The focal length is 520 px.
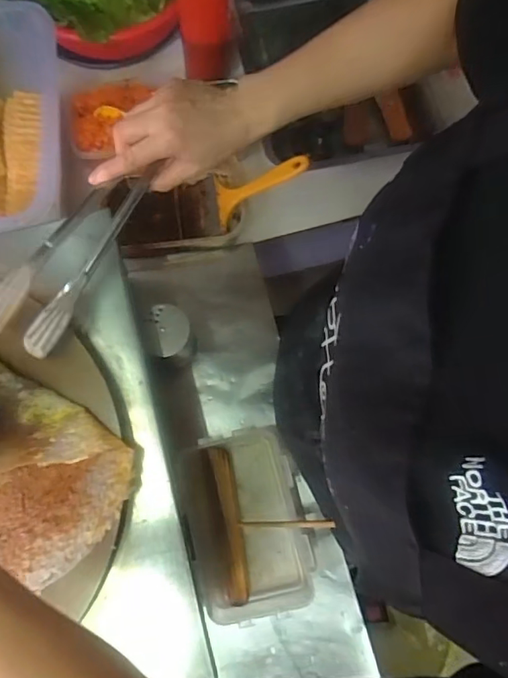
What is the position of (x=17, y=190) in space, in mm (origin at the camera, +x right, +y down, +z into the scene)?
(-318, -199, 654)

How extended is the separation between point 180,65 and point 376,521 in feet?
2.60

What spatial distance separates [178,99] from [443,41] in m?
0.22

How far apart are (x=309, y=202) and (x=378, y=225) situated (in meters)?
0.45

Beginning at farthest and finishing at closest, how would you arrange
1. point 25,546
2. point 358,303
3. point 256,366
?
1. point 256,366
2. point 25,546
3. point 358,303

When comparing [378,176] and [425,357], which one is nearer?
[425,357]

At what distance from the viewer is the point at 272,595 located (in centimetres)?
62.9

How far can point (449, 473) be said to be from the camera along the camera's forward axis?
9.17 inches

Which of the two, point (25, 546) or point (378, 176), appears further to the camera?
point (378, 176)

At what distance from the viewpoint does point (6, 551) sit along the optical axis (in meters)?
0.43

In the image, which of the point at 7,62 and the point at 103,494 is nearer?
the point at 103,494

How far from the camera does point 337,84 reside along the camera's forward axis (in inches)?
17.39

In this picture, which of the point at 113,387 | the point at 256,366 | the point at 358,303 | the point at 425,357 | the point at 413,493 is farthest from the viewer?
the point at 256,366

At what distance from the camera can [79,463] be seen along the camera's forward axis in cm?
44.5

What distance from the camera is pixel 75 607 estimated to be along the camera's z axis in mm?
425

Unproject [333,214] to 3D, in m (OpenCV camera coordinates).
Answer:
(0.110, -0.184, 0.762)

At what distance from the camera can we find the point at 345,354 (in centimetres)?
31.9

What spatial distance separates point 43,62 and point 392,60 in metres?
0.60

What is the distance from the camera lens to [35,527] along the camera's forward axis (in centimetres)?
43.6

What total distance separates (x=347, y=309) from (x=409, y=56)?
0.812 ft

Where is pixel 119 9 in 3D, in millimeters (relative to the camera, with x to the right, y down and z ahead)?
(-191, -460, 686)

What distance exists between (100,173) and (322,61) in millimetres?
211

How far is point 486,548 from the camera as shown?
217 mm
